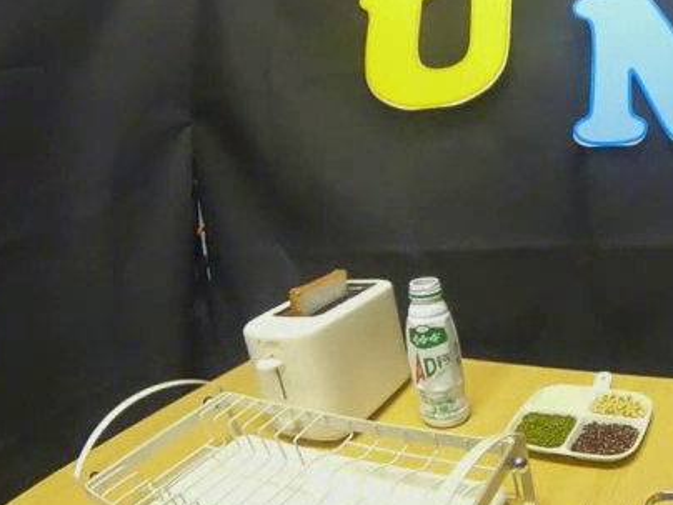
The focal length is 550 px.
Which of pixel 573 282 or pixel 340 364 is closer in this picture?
pixel 340 364

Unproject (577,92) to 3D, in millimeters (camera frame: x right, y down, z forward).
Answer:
(332, -284, 735)

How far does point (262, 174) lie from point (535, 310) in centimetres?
60.9

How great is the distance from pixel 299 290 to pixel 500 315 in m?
0.34

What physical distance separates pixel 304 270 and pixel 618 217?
22.57 inches

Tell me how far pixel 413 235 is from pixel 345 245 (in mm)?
138

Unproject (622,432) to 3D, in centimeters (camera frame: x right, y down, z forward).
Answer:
(28.7, 21.9, 48.3)

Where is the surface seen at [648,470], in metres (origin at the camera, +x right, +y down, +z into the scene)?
(0.282, 0.244, 0.419)

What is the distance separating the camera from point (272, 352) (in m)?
0.61

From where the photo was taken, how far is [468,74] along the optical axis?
83.2cm

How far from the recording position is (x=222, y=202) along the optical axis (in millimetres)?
1144

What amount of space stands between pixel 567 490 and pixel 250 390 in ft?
1.68

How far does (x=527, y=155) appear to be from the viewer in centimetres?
78.6

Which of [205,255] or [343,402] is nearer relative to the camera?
[343,402]

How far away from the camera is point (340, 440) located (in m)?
0.61

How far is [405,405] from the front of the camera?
0.68 m

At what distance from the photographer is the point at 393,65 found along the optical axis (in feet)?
2.98

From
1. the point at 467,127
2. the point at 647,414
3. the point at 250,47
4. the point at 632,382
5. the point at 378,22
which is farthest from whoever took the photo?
the point at 250,47

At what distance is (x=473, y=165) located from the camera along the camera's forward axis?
0.84 meters

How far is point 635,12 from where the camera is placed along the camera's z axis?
675mm

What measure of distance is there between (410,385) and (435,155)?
1.352ft

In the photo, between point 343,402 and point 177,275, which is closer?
point 343,402

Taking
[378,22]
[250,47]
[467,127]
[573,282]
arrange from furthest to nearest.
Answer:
[250,47] → [378,22] → [467,127] → [573,282]
